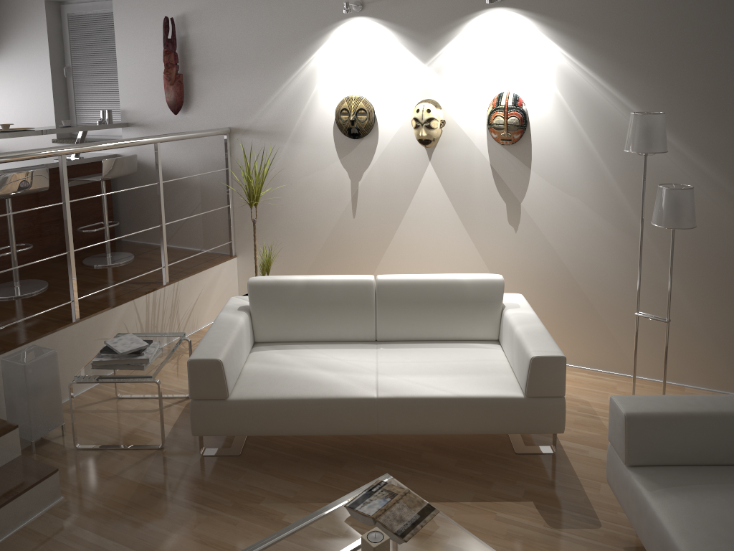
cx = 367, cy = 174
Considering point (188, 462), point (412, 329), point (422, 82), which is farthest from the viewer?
point (422, 82)

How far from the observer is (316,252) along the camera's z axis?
4.80m

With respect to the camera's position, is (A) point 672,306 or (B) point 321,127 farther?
(B) point 321,127

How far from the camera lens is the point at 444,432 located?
2.96 meters

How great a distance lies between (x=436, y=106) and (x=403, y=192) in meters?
0.66

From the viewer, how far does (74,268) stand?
12.3 ft

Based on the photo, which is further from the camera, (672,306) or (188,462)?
(672,306)

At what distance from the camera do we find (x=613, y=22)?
367cm

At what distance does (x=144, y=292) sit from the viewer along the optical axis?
4.26 meters

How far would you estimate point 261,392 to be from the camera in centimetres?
299

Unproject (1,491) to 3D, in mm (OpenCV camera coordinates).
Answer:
(-1548, 1339, 2661)

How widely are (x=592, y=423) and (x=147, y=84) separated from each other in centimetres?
419

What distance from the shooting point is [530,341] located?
3.05 meters

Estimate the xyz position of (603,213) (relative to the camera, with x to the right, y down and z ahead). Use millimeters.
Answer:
(1450, 235, 3842)

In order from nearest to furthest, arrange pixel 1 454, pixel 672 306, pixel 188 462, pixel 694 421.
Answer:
pixel 694 421, pixel 1 454, pixel 188 462, pixel 672 306

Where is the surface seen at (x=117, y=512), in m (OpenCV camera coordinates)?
(-1.09, 1.47, 2.74)

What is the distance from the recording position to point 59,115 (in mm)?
5892

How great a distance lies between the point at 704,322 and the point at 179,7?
4344 mm

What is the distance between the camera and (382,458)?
10.2 feet

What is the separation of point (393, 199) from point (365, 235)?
1.18 ft

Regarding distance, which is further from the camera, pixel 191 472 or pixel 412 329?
pixel 412 329

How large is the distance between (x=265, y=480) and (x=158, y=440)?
0.71 meters

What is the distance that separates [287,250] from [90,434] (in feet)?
6.38
